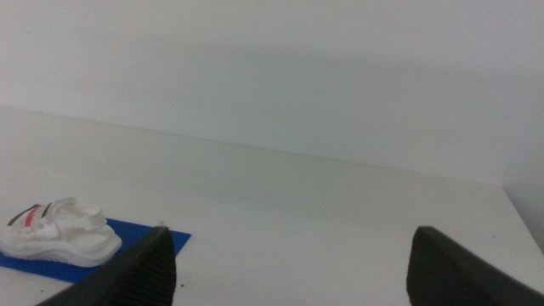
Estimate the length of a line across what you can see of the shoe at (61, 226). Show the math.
Real span ≈ 6.2 cm
Edges: (57, 261), (66, 198)
Apparent span = √((66 − 57)² + (261 − 198)²) = 64 px
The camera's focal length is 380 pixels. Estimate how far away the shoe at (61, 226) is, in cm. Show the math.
Distance = focal length × real span ÷ apparent span = 380 × 6.2 ÷ 64 = 36.8 cm
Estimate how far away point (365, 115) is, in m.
0.611
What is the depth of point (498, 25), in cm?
52.7
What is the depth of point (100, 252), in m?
0.377
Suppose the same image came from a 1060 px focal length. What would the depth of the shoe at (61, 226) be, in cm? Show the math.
Distance = focal length × real span ÷ apparent span = 1060 × 6.2 ÷ 64 = 102.7 cm
